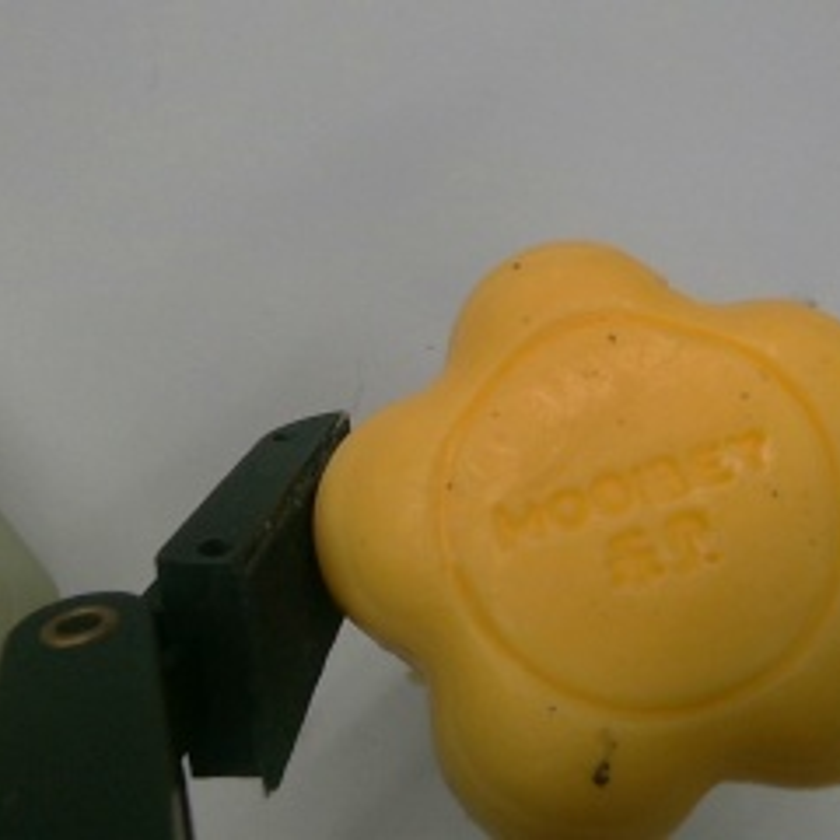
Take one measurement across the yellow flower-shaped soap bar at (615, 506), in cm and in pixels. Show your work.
True size ≈ 5.6 cm
Edge pixels: (541, 249), (700, 796)
Apparent size = √((700 − 541)² + (796 − 249)²) = 570 px
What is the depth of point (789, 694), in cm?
6.6
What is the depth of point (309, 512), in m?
0.080
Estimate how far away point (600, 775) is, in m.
0.064
